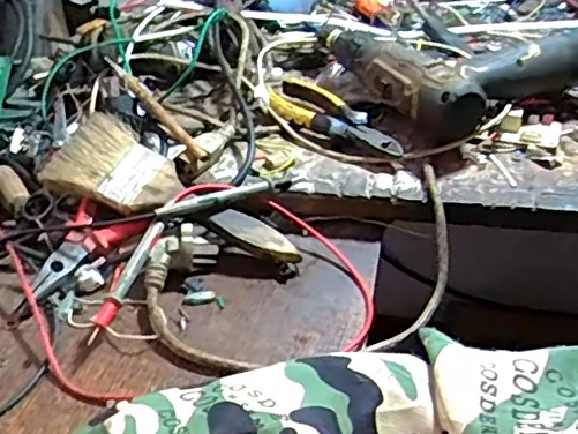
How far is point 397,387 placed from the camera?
1.040 ft

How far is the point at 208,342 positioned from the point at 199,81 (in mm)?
346

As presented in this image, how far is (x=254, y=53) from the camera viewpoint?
0.689 metres

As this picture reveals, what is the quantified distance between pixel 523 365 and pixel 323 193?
0.237m

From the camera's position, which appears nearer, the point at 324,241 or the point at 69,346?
the point at 69,346

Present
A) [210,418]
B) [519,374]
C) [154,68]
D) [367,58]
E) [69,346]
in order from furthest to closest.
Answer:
[154,68]
[367,58]
[69,346]
[519,374]
[210,418]

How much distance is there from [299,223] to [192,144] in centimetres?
10.7

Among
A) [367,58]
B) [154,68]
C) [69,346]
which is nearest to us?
[69,346]

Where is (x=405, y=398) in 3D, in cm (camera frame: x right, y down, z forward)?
(5.4, 8.4, 31.3)

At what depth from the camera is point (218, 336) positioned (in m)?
0.438

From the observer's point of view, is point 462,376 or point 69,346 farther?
point 69,346

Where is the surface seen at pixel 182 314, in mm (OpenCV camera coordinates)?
(-71, 65, 450)

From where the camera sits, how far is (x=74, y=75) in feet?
2.237

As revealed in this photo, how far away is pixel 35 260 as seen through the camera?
485mm

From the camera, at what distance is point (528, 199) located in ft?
1.684

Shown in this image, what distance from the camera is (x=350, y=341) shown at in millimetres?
434

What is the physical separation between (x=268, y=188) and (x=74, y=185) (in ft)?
0.472

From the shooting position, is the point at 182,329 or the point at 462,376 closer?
the point at 462,376

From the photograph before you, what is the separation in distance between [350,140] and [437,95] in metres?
0.080

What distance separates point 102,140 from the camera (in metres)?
0.517

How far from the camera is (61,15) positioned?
2.551 feet

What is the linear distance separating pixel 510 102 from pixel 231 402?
412 mm

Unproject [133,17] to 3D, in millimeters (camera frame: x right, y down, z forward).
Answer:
(-164, -209, 706)
